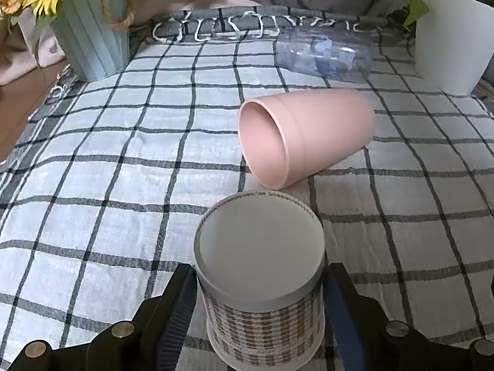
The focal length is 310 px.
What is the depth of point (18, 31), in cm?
47.1
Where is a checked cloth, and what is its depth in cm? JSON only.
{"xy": [82, 226], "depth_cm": 23.0}
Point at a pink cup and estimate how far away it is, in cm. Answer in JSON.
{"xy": [295, 135], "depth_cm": 21.1}
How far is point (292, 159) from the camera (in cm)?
21.4
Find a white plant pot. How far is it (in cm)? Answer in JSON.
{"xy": [460, 30], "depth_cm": 30.9}
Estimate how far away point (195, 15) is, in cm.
48.5
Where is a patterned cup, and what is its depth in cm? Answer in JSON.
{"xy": [258, 249], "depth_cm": 11.5}
